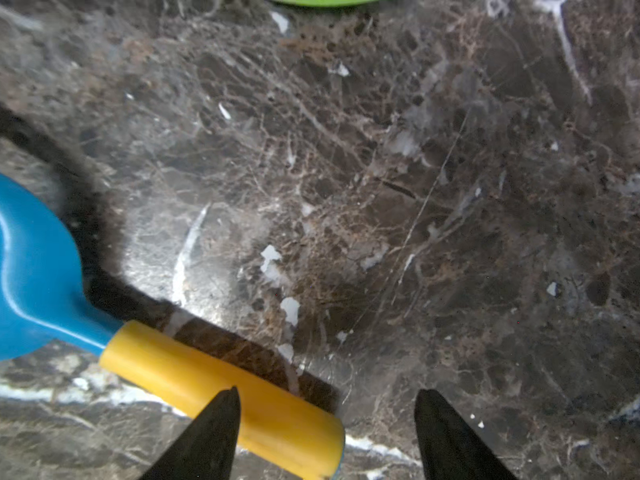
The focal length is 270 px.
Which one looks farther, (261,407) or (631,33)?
(631,33)

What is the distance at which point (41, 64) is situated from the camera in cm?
10.3

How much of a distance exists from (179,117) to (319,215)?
6.8 cm

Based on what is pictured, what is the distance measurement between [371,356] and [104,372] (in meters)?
0.121

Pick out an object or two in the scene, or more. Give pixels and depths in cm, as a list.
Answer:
- yellow handle [218, 380]: 10.7 cm

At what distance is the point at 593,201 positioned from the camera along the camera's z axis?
0.139 metres

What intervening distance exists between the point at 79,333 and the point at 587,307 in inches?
9.51

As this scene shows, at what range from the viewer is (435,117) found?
12.3cm

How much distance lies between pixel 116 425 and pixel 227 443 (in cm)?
7.5

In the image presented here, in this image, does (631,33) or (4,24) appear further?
(631,33)

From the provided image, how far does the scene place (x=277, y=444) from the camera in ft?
0.340

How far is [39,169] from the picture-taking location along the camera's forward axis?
106mm

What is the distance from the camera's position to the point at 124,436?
12.2 cm

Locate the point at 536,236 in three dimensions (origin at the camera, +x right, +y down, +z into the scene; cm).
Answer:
(11.2, -0.2, 13.7)

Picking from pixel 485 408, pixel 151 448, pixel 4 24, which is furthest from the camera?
pixel 485 408

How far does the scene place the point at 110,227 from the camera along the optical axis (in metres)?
0.112

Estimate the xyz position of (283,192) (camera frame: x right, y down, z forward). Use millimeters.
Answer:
(-16, -19, 119)

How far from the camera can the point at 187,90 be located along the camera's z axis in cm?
11.0
